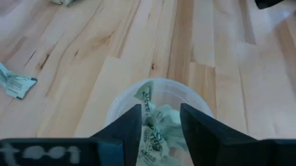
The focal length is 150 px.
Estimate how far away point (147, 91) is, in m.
0.154
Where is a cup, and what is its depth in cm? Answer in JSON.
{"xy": [159, 98], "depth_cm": 17.6}
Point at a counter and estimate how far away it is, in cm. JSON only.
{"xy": [93, 55], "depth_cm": 22.9}
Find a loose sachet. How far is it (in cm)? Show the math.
Pixel: (14, 83)
Endpoints: (8, 94), (17, 74)
Span in the image = √((17 - 8)² + (94 - 74)²) = 22 px
Physical span ≈ 2.8 cm
Distance = focal length · physical span / span in the image = 150 · 2.8 / 22 = 19.1 cm
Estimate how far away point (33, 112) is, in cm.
17.8
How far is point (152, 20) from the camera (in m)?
0.284
